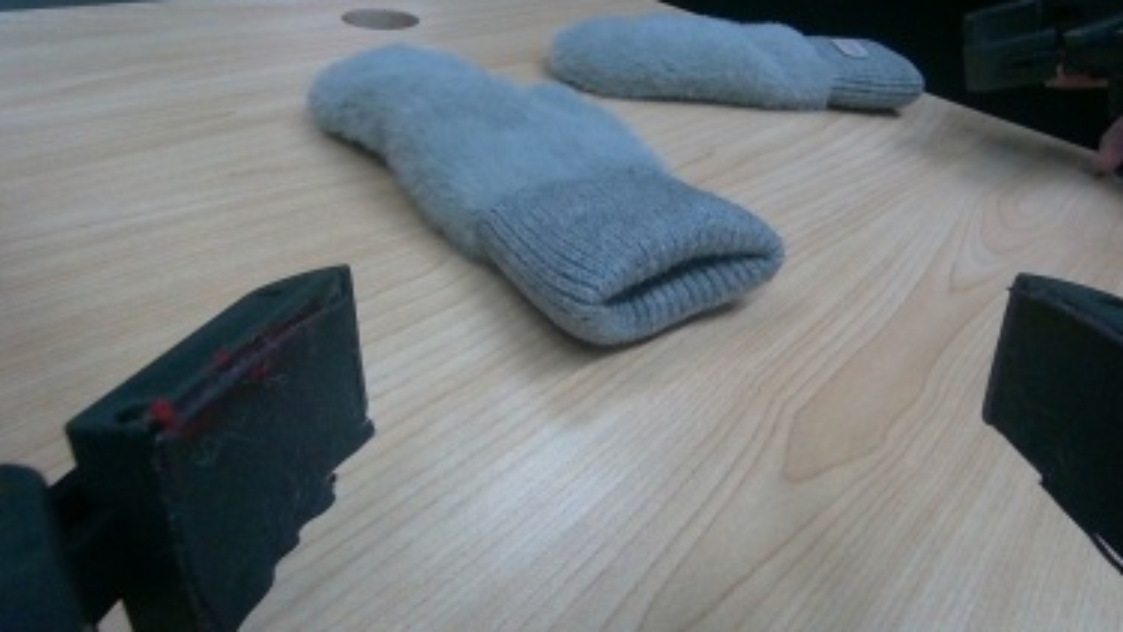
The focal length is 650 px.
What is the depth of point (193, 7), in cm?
42.4
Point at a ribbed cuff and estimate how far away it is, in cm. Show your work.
Position in the image: (630, 250)
Edge pixels: (503, 274), (779, 239)
Apparent size = sqrt((779 - 503)^2 + (274 - 239)^2) = 278 px
Physical size ≈ 8.9 cm
Distance from the camera = focal length * physical size / apparent size = 650 * 8.9 / 278 = 20.8 cm
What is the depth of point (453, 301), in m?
0.208
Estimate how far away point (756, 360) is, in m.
0.202
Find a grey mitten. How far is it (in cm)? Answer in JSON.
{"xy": [549, 196], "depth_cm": 21.1}
